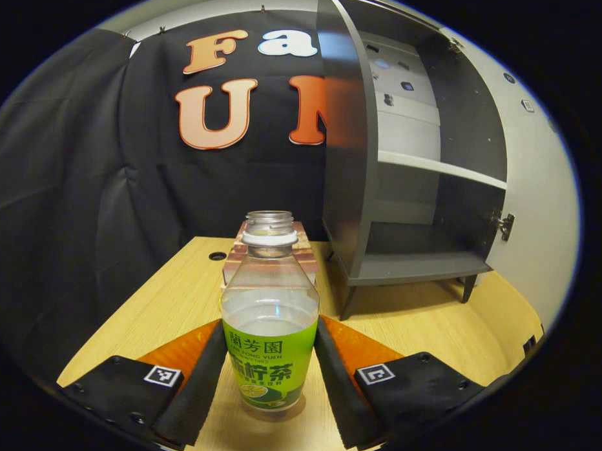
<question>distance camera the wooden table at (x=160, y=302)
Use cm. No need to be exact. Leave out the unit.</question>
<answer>34</answer>
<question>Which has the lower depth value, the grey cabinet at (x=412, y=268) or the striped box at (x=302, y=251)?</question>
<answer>grey cabinet</answer>
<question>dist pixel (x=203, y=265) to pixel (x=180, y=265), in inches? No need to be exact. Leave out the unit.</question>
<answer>3</answer>
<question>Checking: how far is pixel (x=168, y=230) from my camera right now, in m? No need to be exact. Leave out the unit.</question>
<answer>0.72</answer>
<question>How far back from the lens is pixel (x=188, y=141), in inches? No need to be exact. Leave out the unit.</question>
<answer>24</answer>
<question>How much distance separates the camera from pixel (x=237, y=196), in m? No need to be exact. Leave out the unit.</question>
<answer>0.69</answer>
